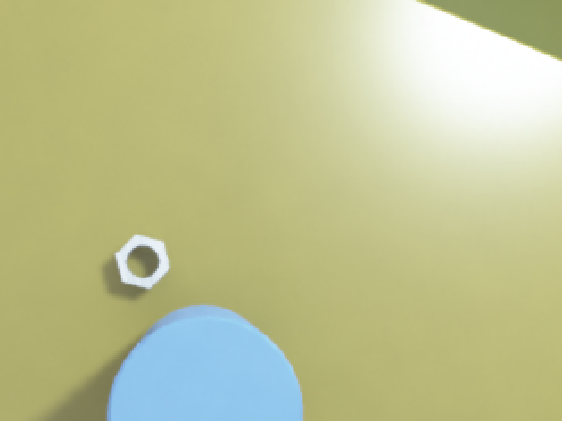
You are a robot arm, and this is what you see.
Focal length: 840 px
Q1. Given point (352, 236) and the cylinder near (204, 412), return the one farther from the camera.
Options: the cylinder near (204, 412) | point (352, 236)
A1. point (352, 236)

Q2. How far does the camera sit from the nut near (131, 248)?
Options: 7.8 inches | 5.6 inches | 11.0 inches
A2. 11.0 inches

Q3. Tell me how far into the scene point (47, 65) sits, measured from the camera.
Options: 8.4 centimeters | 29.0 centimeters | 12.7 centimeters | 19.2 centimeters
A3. 29.0 centimeters

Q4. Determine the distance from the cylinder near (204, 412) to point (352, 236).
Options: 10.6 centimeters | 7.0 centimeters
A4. 10.6 centimeters

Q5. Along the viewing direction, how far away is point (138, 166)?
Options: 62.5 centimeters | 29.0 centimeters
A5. 29.0 centimeters

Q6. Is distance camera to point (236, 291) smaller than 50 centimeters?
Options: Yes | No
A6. Yes

